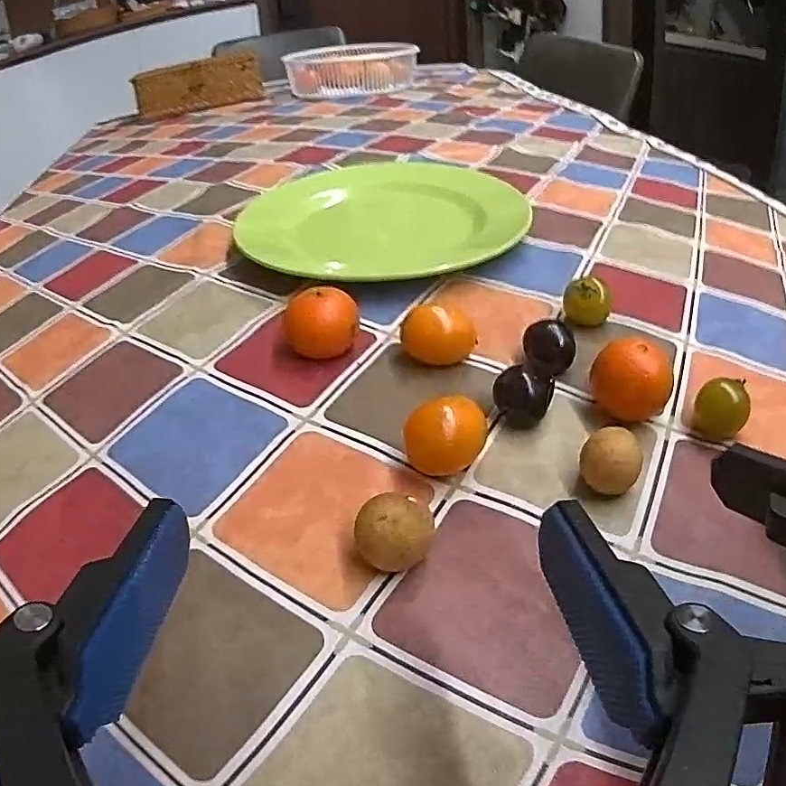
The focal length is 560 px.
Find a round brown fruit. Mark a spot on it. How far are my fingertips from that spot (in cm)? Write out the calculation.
Where the fingertips would meet: at (362, 505), depth: about 13.1 cm
Round brown fruit: at (392, 527), depth: about 17.6 cm
Ahead = object depth - fingertip depth = 17.6 - 13.1 = 4.5 cm
Right of the fingertips: about 1.0 cm
Down from the fingertips: about 2.0 cm
Total distance = sqrt(ahead^2 + right^2 + down^2) = sqrt(4.5^2 + 1.0^2 + 2.0^2) = 5.0 cm
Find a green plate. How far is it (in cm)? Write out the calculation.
Pixel: (387, 220)
Opposite edges: (234, 231), (530, 212)
Size in the image = sqrt((530 - 234)^2 + (231 - 212)^2) = 297 px
True size: about 21.6 cm
Depth = focal length * true size / size in the image = 560 * 21.6 / 297 = 40.7 cm
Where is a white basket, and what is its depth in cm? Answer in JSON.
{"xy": [347, 70], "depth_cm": 89.3}
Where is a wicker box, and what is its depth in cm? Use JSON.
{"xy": [226, 78], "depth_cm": 94.8}
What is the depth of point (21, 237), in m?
0.52
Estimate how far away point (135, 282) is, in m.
0.39
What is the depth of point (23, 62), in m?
1.53
